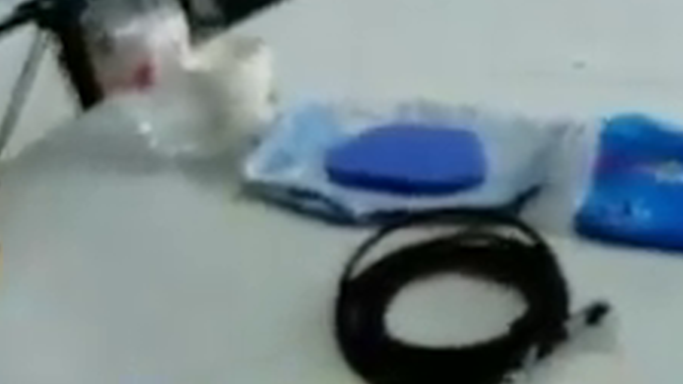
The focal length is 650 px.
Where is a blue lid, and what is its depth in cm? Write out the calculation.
Position in the image: (416, 160)
Edge pixels: (324, 158), (486, 158)
Span in the image = 486 − 324 = 162 px
Physical span ≈ 10.9 cm
Distance = focal length × physical span ÷ span in the image = 650 × 10.9 ÷ 162 = 43.7 cm
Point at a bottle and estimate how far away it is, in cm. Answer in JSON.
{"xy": [138, 25], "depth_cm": 45.1}
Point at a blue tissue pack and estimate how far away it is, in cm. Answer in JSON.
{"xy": [672, 190], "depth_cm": 33.5}
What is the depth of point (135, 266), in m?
0.366
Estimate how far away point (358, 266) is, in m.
0.344
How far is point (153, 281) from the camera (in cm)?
35.0
